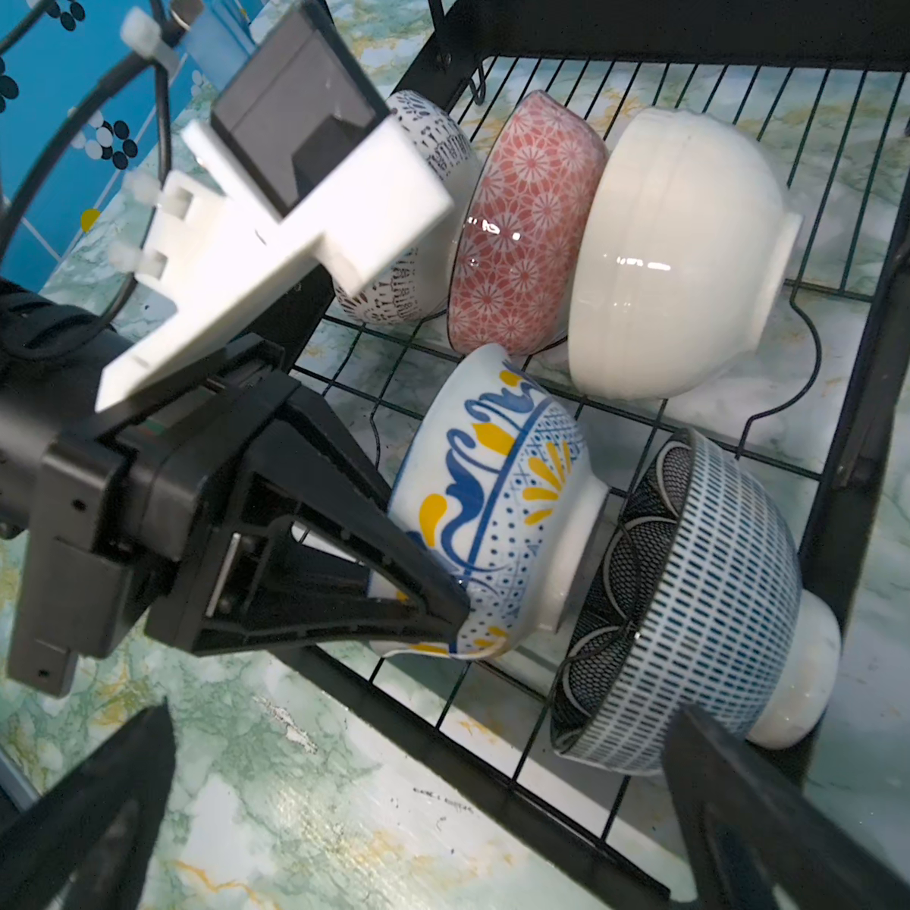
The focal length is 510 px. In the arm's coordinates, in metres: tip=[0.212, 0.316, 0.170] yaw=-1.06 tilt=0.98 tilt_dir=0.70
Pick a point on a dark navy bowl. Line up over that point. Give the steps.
Dark navy bowl: at (695, 600)
Spot straight below the gripper: (500, 736)
Error right in the picture ≈ 0.065 m
Error up in the picture ≈ 0.030 m
Picture right, in the arm's axes = (cos(yaw), sin(yaw)) = (cos(-1.06), sin(-1.06)) = (0.489, -0.872)
Picture up, in the arm's axes = (-sin(yaw), cos(yaw)) = (0.872, 0.489)
Move = error right * picture right + error up * picture up = 0.065 * (0.489, -0.872) + 0.030 * (0.872, 0.489) = (0.058, -0.042) m
New position = tip + move = (0.212, 0.316) + (0.058, -0.042) = (0.270, 0.274) m
Distance to move = sqrt(0.058^2 + (-0.042)^2) = 0.072 m
Already lined up (within 0.02 m)? 0.072 >= 0.02, so no
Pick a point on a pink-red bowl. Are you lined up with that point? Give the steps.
Pink-red bowl: at (522, 230)
Spot straight below the gripper: (500, 736)
Error right in the picture ≈ 0.034 m
Error up in the picture ≈ 0.169 m
Picture right, in the arm's axes = (cos(yaw), sin(yaw)) = (cos(-1.06), sin(-1.06)) = (0.489, -0.872)
Picture up, in the arm's axes = (-sin(yaw), cos(yaw)) = (0.872, 0.489)
Move = error right * picture right + error up * picture up = 0.034 * (0.489, -0.872) + 0.169 * (0.872, 0.489) = (0.164, 0.053) m
New position = tip + move = (0.212, 0.316) + (0.164, 0.053) = (0.376, 0.369) m
Distance to move = sqrt(0.164^2 + 0.053^2) = 0.172 m
Lined up (within 0.02 m)? 0.172 >= 0.02, so no
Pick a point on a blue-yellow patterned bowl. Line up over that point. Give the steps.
Blue-yellow patterned bowl: at (498, 487)
Spot straight below the gripper: (500, 736)
Error right in the picture ≈ 0.018 m
Error up in the picture ≈ 0.062 m
Picture right, in the arm's axes = (cos(yaw), sin(yaw)) = (cos(-1.06), sin(-1.06)) = (0.489, -0.872)
Picture up, in the arm's axes = (-sin(yaw), cos(yaw)) = (0.872, 0.489)
Move = error right * picture right + error up * picture up = 0.018 * (0.489, -0.872) + 0.062 * (0.872, 0.489) = (0.063, 0.015) m
New position = tip + move = (0.212, 0.316) + (0.063, 0.015) = (0.275, 0.331) m
Distance to move = sqrt(0.063^2 + 0.015^2) = 0.065 m
Already lined up (within 0.02 m)? 0.065 >= 0.02, so no
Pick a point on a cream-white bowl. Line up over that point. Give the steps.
Cream-white bowl: at (679, 251)
Spot straight below the gripper: (500, 736)
Error right in the picture ≈ 0.086 m
Error up in the picture ≈ 0.144 m
Picture right, in the arm's axes = (cos(yaw), sin(yaw)) = (cos(-1.06), sin(-1.06)) = (0.489, -0.872)
Picture up, in the arm's axes = (-sin(yaw), cos(yaw)) = (0.872, 0.489)
Move = error right * picture right + error up * picture up = 0.086 * (0.489, -0.872) + 0.144 * (0.872, 0.489) = (0.168, -0.005) m
New position = tip + move = (0.212, 0.316) + (0.168, -0.005) = (0.380, 0.311) m
Distance to move = sqrt(0.168^2 + (-0.005)^2) = 0.168 m
Already lined up (within 0.02 m)? 0.168 >= 0.02, so no
